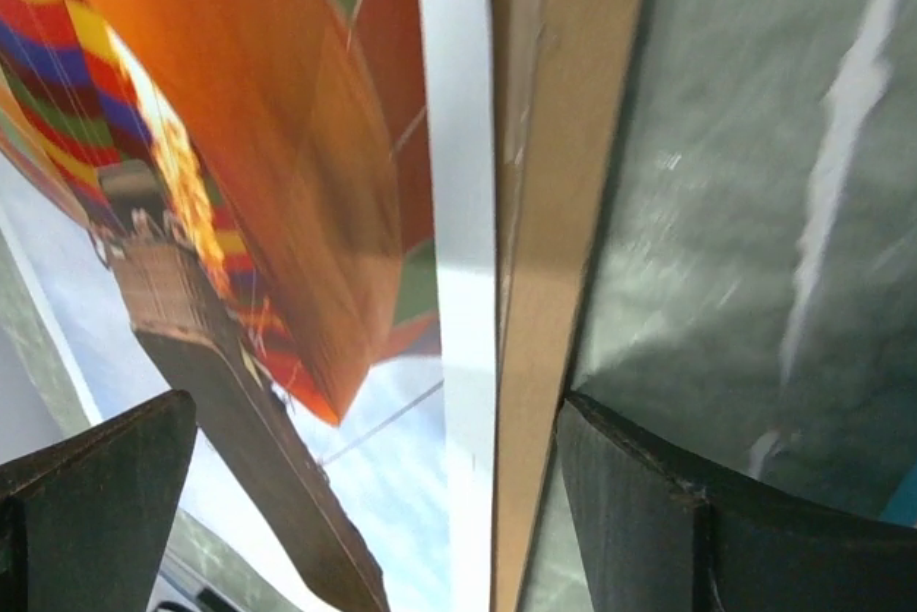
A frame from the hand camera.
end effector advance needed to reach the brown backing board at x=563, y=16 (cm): 2.5
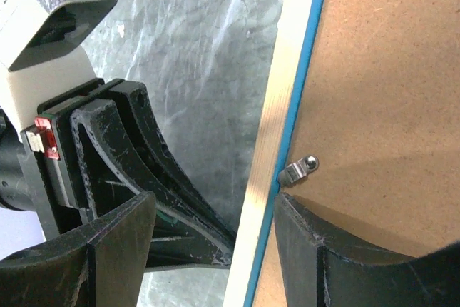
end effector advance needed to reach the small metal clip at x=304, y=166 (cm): 0.8
